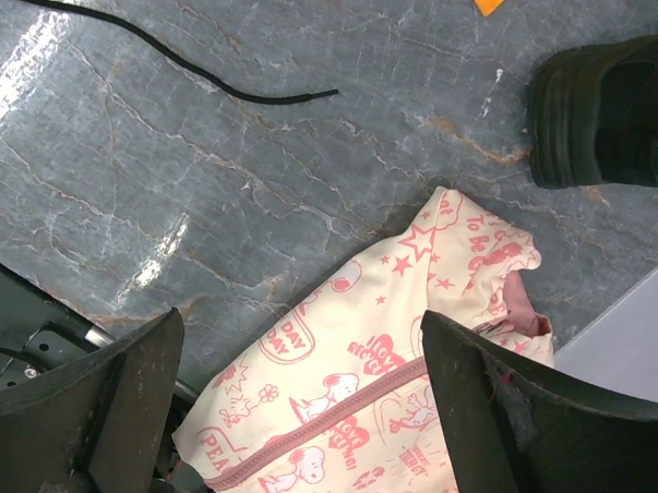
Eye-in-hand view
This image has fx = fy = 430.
the shoe forward separation from the jaw tips along the tool axis (centimetres) ... 15.6
the shoe lateral position vs fingertips (centimetres; count left as positive) ... -17.3
